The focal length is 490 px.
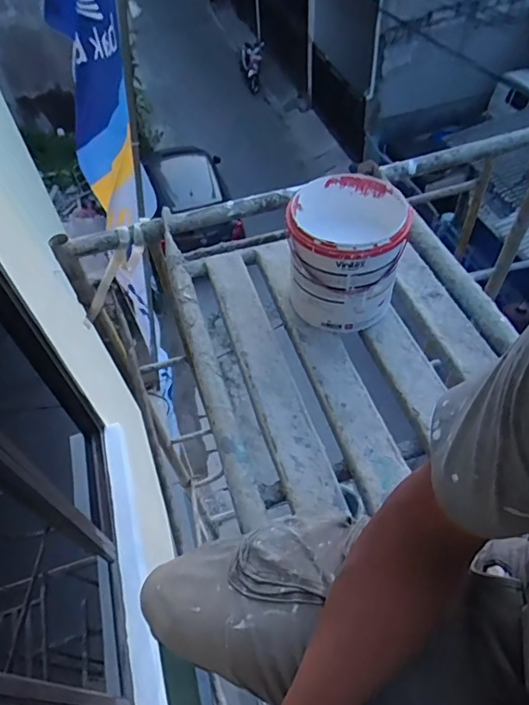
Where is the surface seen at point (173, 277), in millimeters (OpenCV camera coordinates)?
(-176, -145, 945)

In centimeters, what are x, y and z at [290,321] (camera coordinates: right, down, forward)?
(4.6, -5.4, 85.8)

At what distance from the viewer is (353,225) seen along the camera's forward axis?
34.56 inches

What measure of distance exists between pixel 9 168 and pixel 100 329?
3.439 feet

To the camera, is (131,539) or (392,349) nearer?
(392,349)

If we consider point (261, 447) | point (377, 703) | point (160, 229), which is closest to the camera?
point (377, 703)

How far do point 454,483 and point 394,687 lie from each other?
0.22 metres

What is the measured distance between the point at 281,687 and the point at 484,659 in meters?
0.19

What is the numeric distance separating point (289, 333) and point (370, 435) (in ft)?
0.77

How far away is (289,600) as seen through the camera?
49.0 cm

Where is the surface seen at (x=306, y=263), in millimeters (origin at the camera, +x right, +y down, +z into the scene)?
(64, -137, 746)

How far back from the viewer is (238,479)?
691 mm

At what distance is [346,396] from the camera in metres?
0.76

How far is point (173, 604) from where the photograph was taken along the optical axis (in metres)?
0.54

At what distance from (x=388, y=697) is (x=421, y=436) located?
366mm

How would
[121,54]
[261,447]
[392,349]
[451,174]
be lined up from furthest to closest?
1. [121,54]
2. [451,174]
3. [392,349]
4. [261,447]

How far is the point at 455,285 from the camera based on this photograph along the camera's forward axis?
35.28 inches

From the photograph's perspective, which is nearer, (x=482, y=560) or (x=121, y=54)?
(x=482, y=560)

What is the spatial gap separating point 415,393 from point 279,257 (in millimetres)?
374

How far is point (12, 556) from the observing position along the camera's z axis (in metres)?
2.36

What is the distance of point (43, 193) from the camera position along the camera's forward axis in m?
2.16

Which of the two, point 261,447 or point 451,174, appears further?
point 451,174

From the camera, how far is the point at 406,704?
0.43 meters
